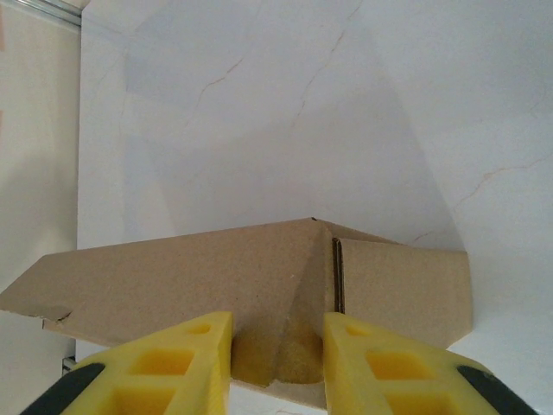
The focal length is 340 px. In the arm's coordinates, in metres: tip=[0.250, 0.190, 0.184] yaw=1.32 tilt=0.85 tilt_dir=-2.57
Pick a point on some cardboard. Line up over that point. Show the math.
Cardboard: at (285, 272)
Going straight down, the gripper lands at: (282, 328)
Gap right in the image ~ -0.007 m
Gap up in the image ~ 0.014 m
Image right, in the arm's axes = (cos(yaw), sin(yaw)) = (cos(1.32), sin(1.32)) = (0.248, 0.969)
Image up, in the arm's axes = (-sin(yaw), cos(yaw)) = (-0.969, 0.248)
Move = gap right * image right + gap up * image up = -0.007 * (0.248, 0.969) + 0.014 * (-0.969, 0.248) = (-0.015, -0.003) m
Target = tip + move = (0.250, 0.190) + (-0.015, -0.003) = (0.235, 0.187) m
Distance to move = sqrt((-0.015)**2 + (-0.003)**2) = 0.015 m
Lined up before the move (within 0.02 m)? 0.015 < 0.02, so yes
